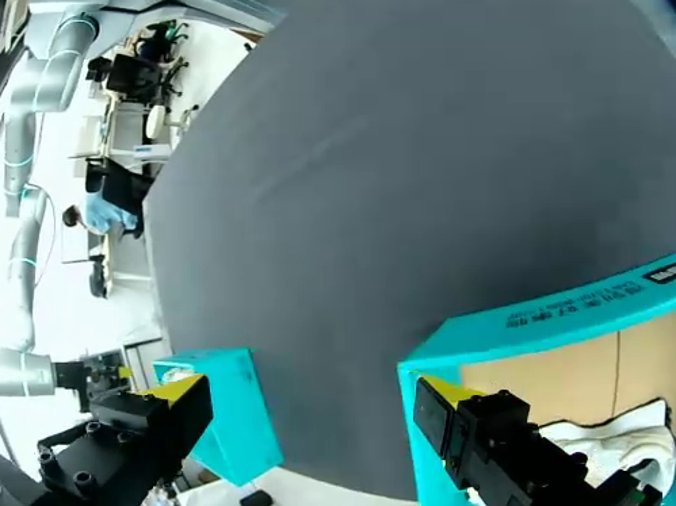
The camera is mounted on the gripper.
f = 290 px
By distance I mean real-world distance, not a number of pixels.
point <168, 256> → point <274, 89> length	0.659 meters.
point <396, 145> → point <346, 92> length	0.128 meters.
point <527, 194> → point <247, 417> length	0.621 meters.
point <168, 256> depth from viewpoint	0.842 meters.
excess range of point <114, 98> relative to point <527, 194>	2.112 meters.
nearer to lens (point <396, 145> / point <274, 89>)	Point <396, 145>.
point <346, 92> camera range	0.391 meters.
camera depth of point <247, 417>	0.507 meters.
